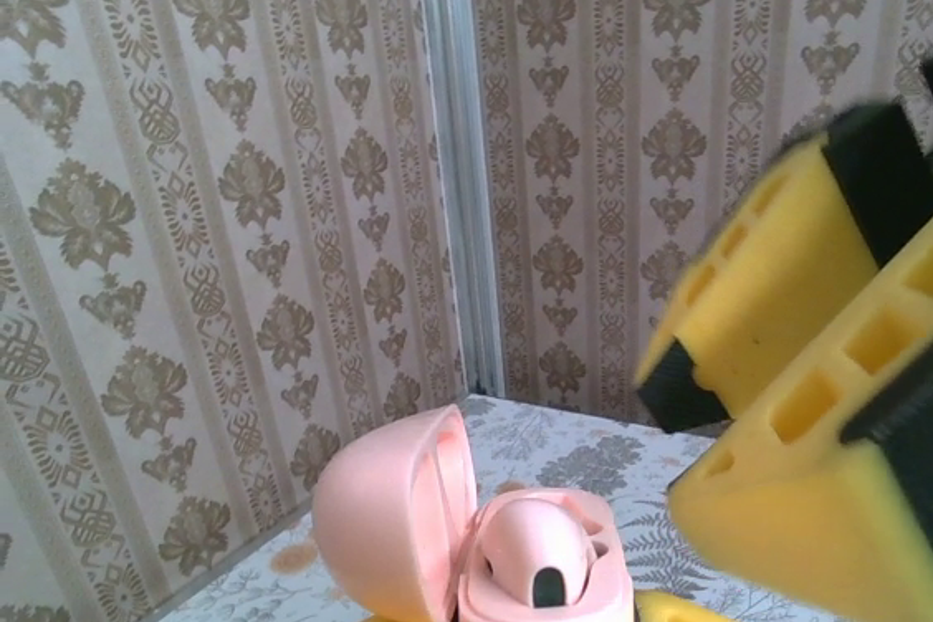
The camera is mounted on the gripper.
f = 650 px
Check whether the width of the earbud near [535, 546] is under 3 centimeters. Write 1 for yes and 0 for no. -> 1
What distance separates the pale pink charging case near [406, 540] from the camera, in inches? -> 2.6
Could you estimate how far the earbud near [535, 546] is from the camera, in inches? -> 2.8
